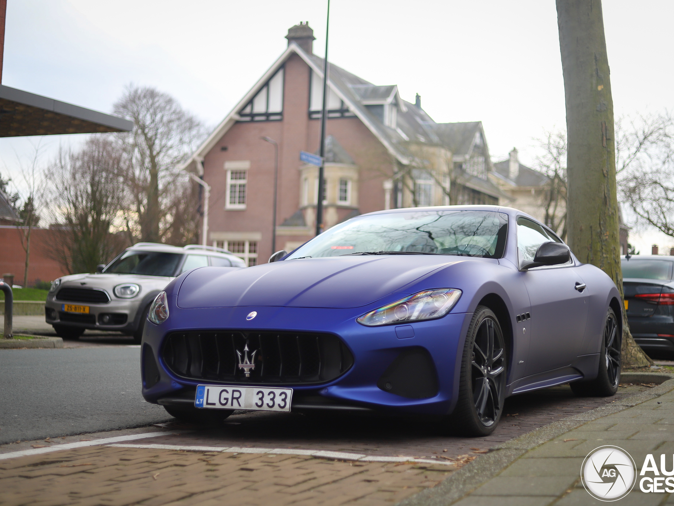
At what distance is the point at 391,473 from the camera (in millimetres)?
3479

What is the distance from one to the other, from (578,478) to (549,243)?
8.49 ft

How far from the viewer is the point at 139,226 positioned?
32316 millimetres

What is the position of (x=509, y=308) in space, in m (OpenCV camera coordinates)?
(1.05, 0.34, 4.85)

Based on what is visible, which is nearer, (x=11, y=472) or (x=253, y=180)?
(x=11, y=472)

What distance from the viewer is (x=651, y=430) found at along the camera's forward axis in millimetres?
3993

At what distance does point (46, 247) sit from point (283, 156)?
16183 mm

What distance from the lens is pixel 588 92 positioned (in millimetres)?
8582

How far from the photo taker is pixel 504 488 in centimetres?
300

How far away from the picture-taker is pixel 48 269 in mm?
52959

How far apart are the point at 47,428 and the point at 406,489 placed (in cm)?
262

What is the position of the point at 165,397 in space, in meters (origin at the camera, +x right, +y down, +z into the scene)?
(-0.98, 0.82, 4.54)

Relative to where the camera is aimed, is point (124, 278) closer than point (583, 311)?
No

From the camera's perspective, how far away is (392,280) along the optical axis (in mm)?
4397

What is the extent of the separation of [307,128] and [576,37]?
35.2 metres

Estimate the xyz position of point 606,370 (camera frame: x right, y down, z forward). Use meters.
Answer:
(2.21, 0.96, 6.51)

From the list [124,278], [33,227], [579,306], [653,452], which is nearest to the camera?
[653,452]

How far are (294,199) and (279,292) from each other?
129 feet

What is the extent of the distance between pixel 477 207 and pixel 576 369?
1460mm

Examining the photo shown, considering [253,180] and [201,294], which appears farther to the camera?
[253,180]

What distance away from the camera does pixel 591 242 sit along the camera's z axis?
8559mm

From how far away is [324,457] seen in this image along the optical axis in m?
3.87

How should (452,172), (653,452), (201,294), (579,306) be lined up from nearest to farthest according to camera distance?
(653,452)
(201,294)
(579,306)
(452,172)
